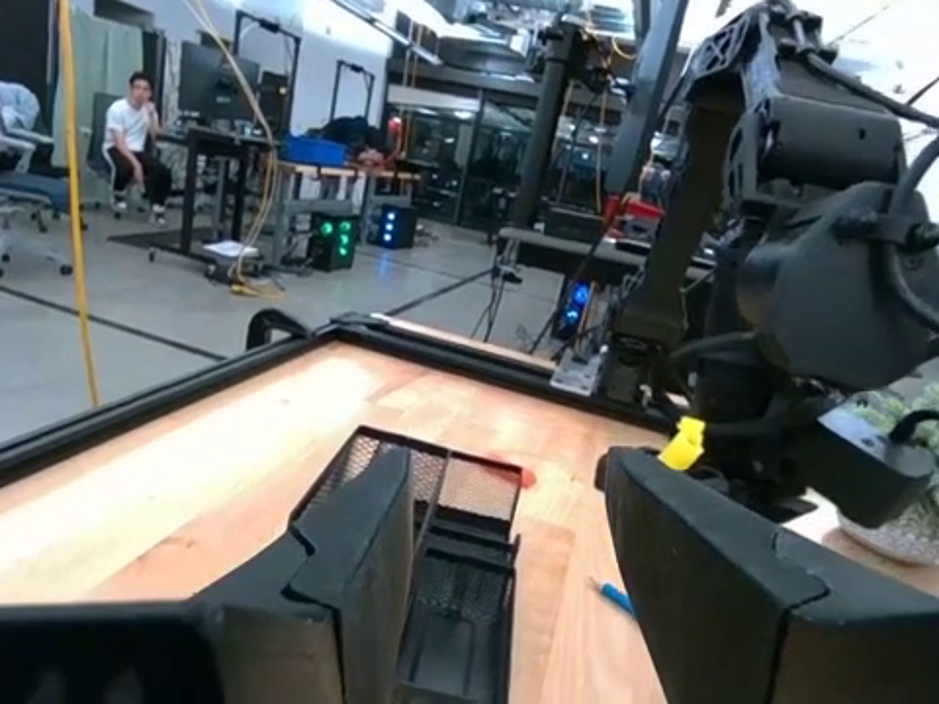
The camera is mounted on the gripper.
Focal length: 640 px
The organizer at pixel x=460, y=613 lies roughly 28.2 cm from the fingertips.
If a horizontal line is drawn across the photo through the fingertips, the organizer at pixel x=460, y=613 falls below it.
